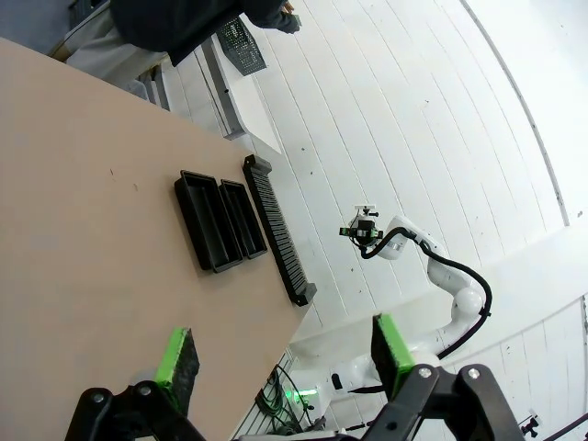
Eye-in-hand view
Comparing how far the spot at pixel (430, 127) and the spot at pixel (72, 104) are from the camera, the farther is the spot at pixel (430, 127).
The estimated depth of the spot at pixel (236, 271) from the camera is 0.69 m.
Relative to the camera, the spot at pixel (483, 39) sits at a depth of 1.84 m.
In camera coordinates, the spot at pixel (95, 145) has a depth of 0.39 m.
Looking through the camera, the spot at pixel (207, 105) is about 2.44 m away.
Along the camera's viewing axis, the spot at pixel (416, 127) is 2.02 m out.
